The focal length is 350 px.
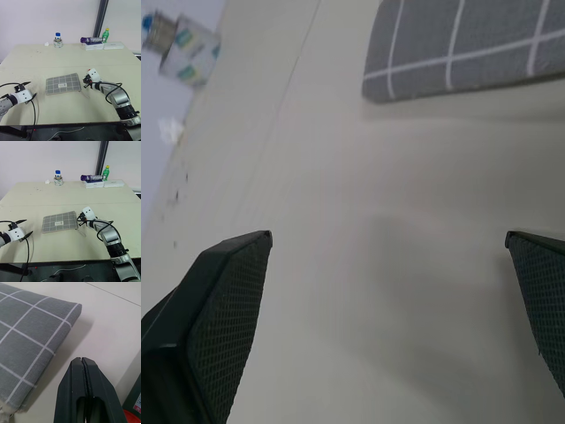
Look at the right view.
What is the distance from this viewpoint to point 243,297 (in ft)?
0.254

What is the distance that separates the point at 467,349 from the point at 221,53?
0.519 m

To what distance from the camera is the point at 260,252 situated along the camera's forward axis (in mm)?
94

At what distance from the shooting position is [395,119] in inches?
6.61

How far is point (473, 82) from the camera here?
0.421ft

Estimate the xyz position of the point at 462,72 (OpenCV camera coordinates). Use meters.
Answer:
(0.041, -0.053, 0.130)

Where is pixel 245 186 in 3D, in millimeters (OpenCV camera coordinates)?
(-89, -21, 288)

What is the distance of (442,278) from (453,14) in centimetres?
10.2

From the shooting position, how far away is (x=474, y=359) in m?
0.104

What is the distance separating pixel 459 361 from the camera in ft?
0.354

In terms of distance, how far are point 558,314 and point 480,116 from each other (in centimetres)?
8.2

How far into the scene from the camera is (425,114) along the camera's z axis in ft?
0.509

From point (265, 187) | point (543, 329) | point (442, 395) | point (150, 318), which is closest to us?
point (150, 318)

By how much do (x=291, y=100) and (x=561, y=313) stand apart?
0.771 ft

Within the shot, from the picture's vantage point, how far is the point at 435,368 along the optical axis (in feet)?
0.373

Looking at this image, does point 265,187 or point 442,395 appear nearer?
point 442,395

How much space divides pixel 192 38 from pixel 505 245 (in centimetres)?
52.3

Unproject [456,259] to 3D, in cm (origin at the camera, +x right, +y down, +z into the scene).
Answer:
(3.5, 1.6, 11.8)

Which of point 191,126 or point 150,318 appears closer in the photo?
point 150,318

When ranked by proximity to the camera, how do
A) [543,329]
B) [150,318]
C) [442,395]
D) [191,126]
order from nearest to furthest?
1. [150,318]
2. [543,329]
3. [442,395]
4. [191,126]

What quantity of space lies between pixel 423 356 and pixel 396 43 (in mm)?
133

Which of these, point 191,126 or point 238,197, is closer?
point 238,197

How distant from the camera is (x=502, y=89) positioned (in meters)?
0.126
